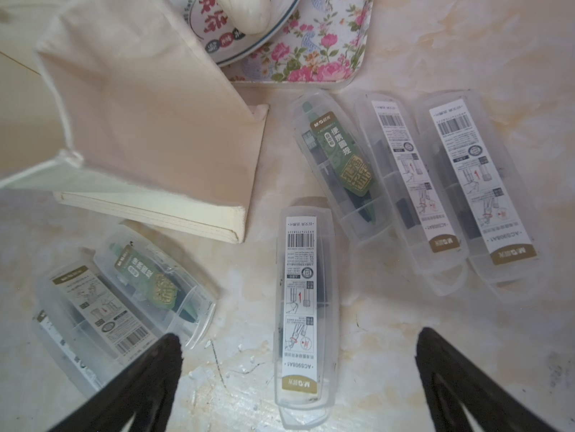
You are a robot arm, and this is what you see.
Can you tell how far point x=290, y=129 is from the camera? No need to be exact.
0.23 meters

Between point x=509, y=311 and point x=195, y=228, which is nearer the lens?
Point x=509, y=311

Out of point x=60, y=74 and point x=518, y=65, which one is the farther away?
Point x=518, y=65

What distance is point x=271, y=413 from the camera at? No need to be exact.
0.18 meters

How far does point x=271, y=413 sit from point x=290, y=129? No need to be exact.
0.22 meters

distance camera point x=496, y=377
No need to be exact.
0.15 meters

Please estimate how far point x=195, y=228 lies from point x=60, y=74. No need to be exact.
0.14 meters

